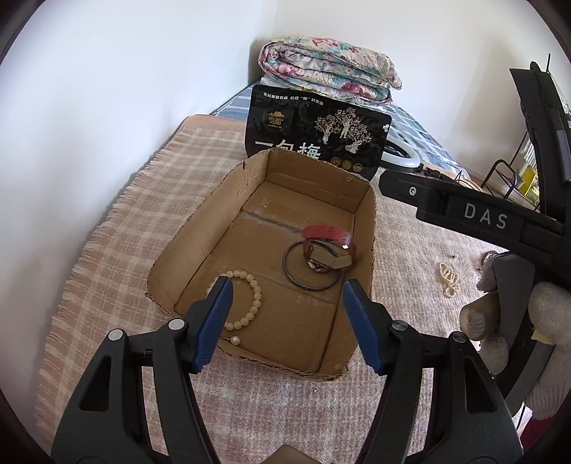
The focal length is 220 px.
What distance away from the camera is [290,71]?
0.884 metres

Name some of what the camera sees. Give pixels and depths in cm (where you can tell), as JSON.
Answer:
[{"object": "red-strap watch", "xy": [328, 250], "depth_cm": 22.3}, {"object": "cream bead bracelet", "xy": [250, 303]}, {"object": "small pearl strand", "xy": [449, 278]}, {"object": "dark bangle", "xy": [296, 278]}, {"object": "open cardboard box", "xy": [200, 228], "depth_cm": 21.5}]

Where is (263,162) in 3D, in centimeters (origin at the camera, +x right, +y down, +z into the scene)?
(-3.4, -9.3, 31.9)

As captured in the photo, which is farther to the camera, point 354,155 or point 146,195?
point 354,155

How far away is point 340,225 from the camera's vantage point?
0.308 metres

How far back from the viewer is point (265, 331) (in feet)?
0.634

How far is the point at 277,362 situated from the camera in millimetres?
174

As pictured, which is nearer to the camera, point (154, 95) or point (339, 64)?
point (154, 95)

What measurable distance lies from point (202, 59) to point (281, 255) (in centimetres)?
56.7

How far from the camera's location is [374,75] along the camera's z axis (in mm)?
864

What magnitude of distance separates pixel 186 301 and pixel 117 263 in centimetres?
11.1

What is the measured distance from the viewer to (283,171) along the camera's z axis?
0.334 metres

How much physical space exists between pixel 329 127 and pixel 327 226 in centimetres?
19.6

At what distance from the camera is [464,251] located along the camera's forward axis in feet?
1.056

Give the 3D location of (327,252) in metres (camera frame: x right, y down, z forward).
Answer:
(0.043, 0.029, 0.227)

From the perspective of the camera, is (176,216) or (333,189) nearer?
(176,216)

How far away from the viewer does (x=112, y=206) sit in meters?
0.281

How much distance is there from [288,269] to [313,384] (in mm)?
131
